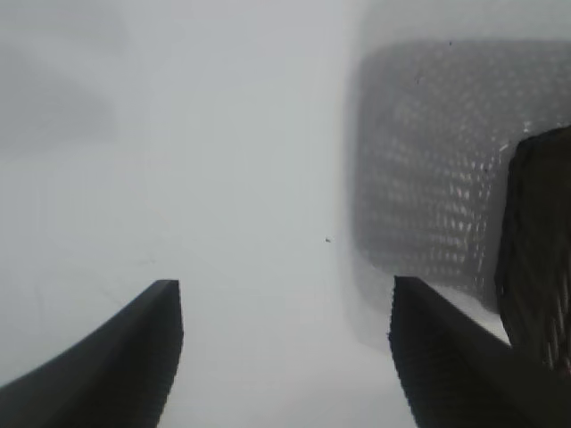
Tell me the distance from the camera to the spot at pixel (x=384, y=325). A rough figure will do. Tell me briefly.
It's about 318 millimetres away.

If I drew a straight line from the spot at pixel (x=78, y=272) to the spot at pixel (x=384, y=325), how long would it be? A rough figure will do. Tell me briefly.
Looks like 204 millimetres.

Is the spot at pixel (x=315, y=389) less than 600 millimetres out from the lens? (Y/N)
Y

